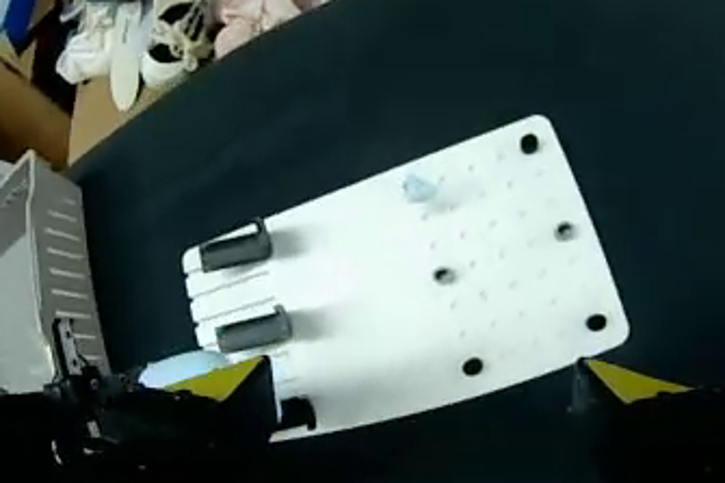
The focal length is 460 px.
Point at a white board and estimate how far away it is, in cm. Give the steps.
Pixel: (388, 332)
Endpoints: (359, 183), (442, 406)
Size in the image = √((442 − 359)² + (406 − 183)²) = 238 px
True size ≈ 16.0 cm
Distance = focal length × true size ÷ size in the image = 460 × 16.0 ÷ 238 = 30.9 cm
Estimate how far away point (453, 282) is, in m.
0.286
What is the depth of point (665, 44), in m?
0.300
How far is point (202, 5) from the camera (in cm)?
64.7
